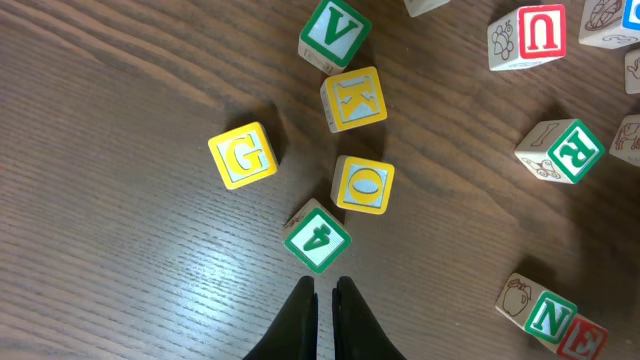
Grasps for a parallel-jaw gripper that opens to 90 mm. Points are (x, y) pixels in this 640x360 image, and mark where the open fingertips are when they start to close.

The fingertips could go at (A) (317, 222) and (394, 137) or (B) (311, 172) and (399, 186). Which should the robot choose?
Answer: B

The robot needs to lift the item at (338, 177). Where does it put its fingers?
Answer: [[300, 165], [409, 193]]

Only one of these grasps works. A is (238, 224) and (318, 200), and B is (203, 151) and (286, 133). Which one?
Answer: B

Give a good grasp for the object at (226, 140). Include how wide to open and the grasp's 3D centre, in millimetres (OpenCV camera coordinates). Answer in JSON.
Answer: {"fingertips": [[207, 169], [288, 140]], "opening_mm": 52, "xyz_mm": [-45, -16, 200]}

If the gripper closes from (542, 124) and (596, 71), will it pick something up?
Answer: No

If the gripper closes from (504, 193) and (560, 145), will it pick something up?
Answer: No

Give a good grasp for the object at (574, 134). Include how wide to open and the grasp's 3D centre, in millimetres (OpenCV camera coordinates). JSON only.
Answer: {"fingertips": [[515, 192], [577, 108]], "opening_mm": 71, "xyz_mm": [153, -20, 220]}

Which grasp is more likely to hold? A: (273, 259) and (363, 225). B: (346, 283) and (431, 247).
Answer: A

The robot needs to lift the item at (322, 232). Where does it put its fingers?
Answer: [[280, 194], [345, 263]]

